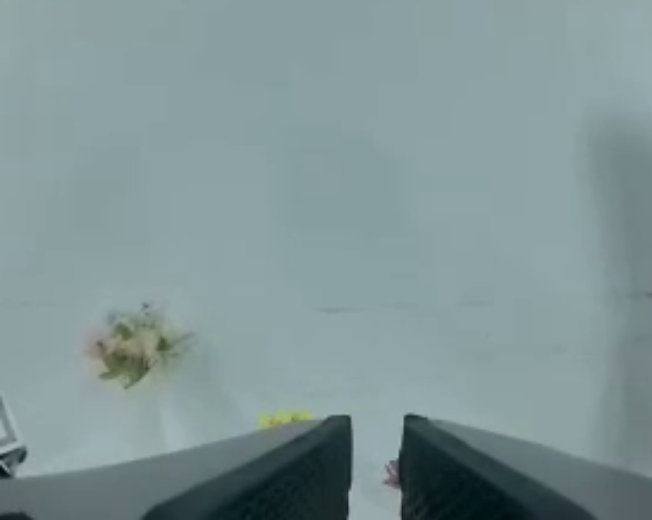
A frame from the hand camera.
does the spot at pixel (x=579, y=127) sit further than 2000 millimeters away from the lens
no
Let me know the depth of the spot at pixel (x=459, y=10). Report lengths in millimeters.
about 730 millimeters
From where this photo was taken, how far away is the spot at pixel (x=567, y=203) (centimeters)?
about 66.9 centimeters
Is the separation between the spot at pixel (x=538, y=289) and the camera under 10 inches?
no
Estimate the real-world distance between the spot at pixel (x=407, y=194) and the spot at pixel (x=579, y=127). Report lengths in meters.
about 0.463 meters
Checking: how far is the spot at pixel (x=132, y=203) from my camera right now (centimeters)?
about 73.8 centimeters
